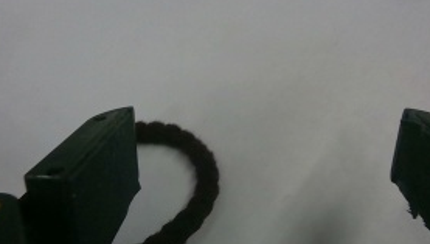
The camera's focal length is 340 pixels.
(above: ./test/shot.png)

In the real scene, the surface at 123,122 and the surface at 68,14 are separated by 12.9 centimetres, point to point.
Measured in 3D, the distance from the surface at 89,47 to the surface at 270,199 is 12.0 centimetres.
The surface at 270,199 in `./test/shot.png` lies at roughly 12.9 centimetres from the camera.
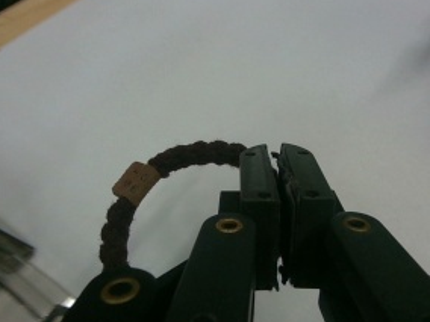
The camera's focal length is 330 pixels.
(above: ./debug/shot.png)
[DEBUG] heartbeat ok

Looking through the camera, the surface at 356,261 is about 6.0 centimetres away.
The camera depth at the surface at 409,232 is 16.8 centimetres.
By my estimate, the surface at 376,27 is 26.2 centimetres from the camera.
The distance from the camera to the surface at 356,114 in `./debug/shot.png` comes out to 21.6 centimetres.
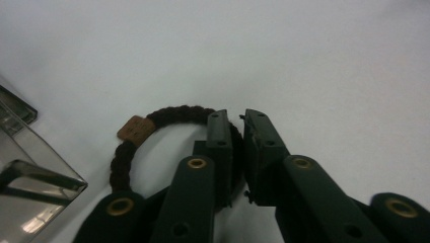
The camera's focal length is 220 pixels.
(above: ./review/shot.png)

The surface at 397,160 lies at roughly 11.2 centimetres from the camera.
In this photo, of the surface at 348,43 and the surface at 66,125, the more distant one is the surface at 348,43.
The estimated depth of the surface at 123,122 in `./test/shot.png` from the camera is 9.3 centimetres.
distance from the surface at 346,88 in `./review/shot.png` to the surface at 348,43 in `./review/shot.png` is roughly 3.9 centimetres
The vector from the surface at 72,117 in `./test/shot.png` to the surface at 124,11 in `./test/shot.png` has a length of 7.1 centimetres.
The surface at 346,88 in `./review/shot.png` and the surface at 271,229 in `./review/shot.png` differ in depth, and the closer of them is the surface at 271,229 in `./review/shot.png`.
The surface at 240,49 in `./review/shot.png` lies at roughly 14.7 centimetres from the camera.
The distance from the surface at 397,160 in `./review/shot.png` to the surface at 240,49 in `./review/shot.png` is 10.9 centimetres.
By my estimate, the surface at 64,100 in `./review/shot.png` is 12.8 centimetres from the camera.
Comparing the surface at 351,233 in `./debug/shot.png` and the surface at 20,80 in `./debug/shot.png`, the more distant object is the surface at 20,80 in `./debug/shot.png`.
